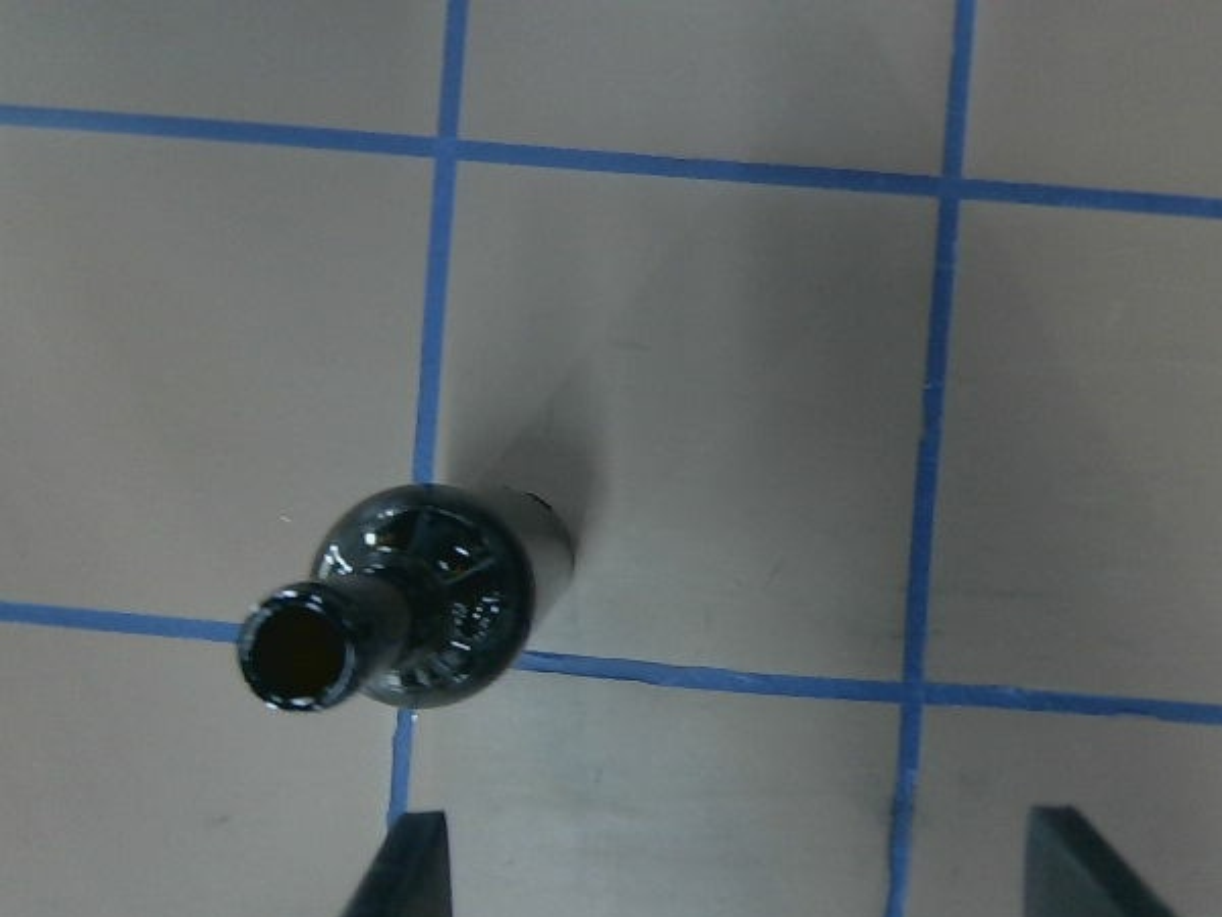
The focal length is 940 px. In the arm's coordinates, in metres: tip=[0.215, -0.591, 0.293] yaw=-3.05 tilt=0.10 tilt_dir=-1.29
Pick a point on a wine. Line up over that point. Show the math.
Wine: pixel (440, 589)
Going straight down, the gripper lands at: (695, 607)
Error right in the picture ≈ -0.078 m
Error up in the picture ≈ 0.028 m
Picture right, in the arm's axes = (cos(yaw), sin(yaw)) = (cos(-3.05), sin(-3.05)) = (-0.996, -0.091)
Picture up, in the arm's axes = (-sin(yaw), cos(yaw)) = (0.091, -0.996)
Move = error right · picture right + error up · picture up = -0.078 · (-0.996, -0.091) + 0.028 · (0.091, -0.996) = (0.080, -0.021) m
New position = tip + move = (0.215, -0.591) + (0.080, -0.021) = (0.295, -0.612) m
Length of the move = √(0.080² + (-0.021)²) = 0.083 m
Lined up to begin with (within 0.02 m)? 0.083 ≥ 0.02, so no
